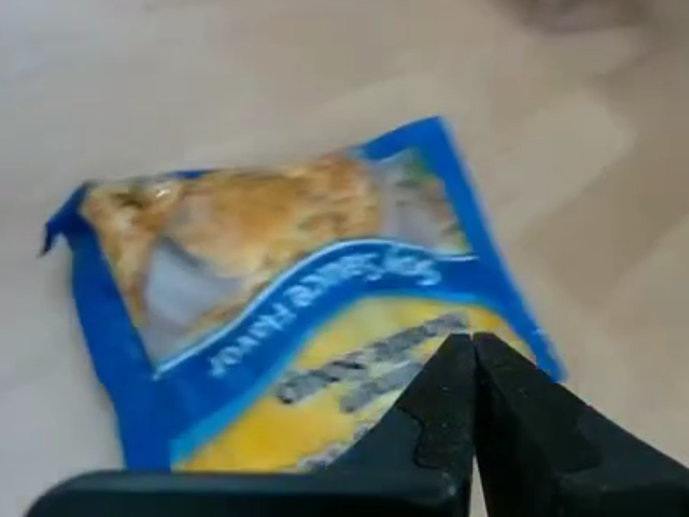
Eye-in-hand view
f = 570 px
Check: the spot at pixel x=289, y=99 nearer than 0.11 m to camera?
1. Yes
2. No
2

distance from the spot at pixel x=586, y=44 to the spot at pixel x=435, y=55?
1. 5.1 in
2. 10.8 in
1

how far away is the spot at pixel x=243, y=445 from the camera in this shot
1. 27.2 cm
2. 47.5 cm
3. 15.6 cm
3

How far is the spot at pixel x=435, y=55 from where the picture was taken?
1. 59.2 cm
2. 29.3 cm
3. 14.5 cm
2

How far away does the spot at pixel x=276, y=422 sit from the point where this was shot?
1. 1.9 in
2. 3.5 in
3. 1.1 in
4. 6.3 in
4

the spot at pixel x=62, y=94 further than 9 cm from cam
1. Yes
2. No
1

